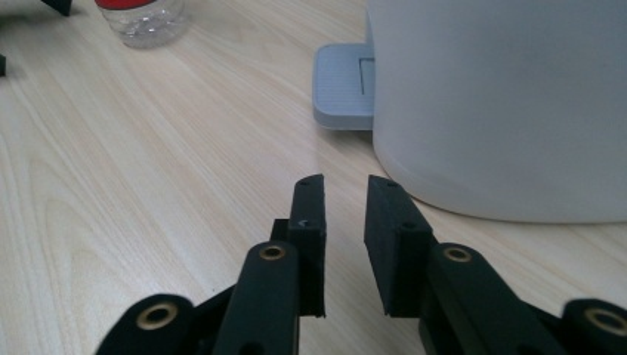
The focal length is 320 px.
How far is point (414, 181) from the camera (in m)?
0.16
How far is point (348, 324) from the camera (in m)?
0.13
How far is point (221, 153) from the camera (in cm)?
19.4
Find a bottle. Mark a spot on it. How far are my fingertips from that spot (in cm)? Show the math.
Where the fingertips would meet: pixel (338, 196), depth ≈ 11.2 cm
Bottle: pixel (147, 21), depth ≈ 24.8 cm
Forward = object depth - fingertip depth = 24.8 - 11.2 = 13.6 cm
Right of the fingertips ≈ -13.8 cm
Down from the fingertips ≈ -12.8 cm
Straight-line distance = √(forward² + right² + down²) = √(13.6² + (-13.8)² + (-12.8)²) = 23.2 cm
